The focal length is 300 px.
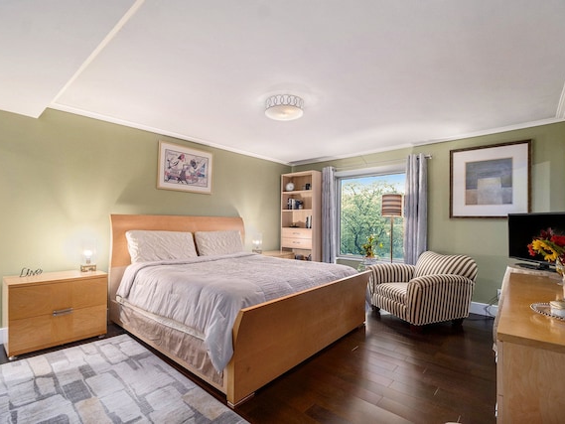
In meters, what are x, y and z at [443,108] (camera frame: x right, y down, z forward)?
(1.72, -1.11, 3.23)

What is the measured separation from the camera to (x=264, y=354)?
213 cm

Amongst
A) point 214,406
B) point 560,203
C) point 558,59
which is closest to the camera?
point 214,406

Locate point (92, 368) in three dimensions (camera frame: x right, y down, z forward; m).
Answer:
(-1.54, 1.27, 2.34)

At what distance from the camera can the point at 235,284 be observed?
2.26m

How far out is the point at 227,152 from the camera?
4.95 metres

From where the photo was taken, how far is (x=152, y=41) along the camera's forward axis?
198cm

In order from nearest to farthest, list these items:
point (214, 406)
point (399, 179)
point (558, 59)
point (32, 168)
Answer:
point (214, 406)
point (558, 59)
point (32, 168)
point (399, 179)

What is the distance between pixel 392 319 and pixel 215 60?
139 inches

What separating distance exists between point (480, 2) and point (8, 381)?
13.1 feet

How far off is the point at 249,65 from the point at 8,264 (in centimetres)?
302

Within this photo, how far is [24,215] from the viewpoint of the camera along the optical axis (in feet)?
9.60

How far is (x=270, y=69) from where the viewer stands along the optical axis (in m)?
2.37

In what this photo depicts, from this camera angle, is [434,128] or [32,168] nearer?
[32,168]

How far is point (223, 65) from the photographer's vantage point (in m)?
2.31

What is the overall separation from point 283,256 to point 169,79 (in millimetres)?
3579

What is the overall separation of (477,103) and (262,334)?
309cm

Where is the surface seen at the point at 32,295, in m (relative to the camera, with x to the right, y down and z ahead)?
(-2.23, 0.74, 2.55)

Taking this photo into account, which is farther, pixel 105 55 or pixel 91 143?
pixel 91 143

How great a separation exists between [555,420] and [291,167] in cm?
552

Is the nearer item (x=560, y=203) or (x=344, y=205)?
(x=560, y=203)

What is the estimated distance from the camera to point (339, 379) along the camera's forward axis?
2.30 meters

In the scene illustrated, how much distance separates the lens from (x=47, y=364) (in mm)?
2389
